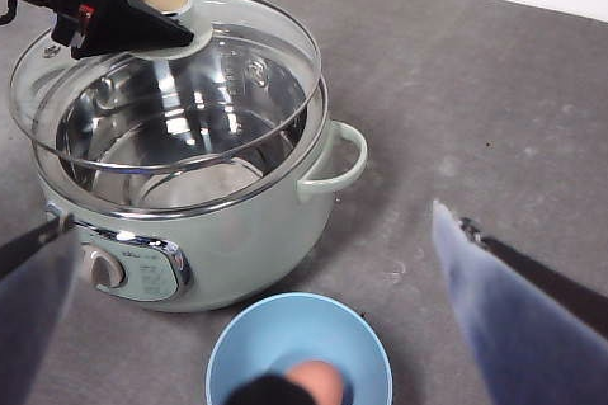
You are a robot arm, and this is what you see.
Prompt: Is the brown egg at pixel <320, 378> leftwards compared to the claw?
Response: No

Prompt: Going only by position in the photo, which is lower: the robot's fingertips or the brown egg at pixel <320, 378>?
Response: The brown egg at pixel <320, 378>

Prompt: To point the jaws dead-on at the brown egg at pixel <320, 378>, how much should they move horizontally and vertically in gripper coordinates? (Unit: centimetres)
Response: Right 4.0 centimetres and down 23.1 centimetres

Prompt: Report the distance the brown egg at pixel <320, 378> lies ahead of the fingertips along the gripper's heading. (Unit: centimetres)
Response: Approx. 18.1 centimetres

